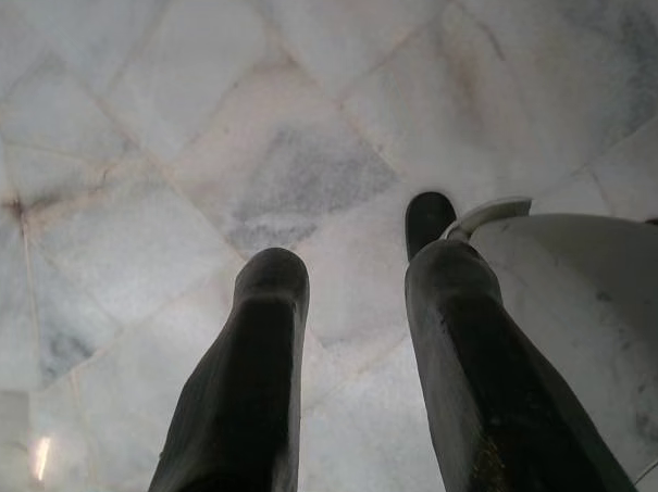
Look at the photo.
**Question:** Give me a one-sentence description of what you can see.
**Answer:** Two dark gripper fingers point out over a pale, marble-like tiled floor, with a small dark rounded object and a large smooth whitish object on the right.

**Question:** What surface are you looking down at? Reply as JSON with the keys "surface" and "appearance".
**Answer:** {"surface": "tiled floor", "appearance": "pale, marble-like, with grey and brownish patches"}

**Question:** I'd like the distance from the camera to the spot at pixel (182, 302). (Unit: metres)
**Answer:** 0.642 meters

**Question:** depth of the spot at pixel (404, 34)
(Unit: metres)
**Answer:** 0.560 meters

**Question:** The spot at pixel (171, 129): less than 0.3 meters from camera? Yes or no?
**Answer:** no

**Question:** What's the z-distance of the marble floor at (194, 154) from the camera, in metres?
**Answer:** 0.609 meters

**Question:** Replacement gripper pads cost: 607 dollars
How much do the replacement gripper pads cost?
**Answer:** 607 dollars

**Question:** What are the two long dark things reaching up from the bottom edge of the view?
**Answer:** They are the two fingers of your gripper.

